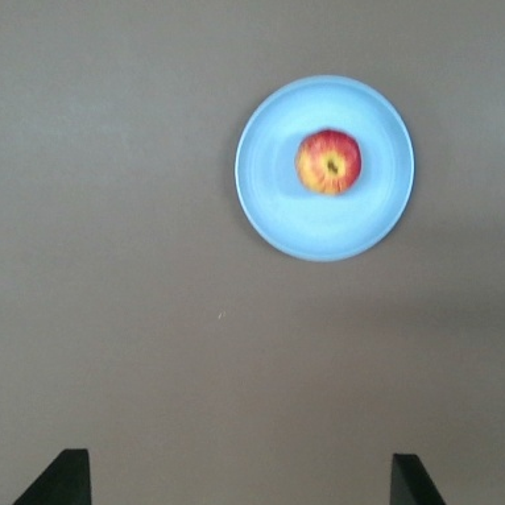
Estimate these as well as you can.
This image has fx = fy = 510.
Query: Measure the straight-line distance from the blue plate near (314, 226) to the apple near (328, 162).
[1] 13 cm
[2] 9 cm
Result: 2
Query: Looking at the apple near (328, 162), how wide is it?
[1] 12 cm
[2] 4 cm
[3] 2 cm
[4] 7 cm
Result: 4
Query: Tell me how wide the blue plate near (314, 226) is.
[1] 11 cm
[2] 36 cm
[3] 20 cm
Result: 3
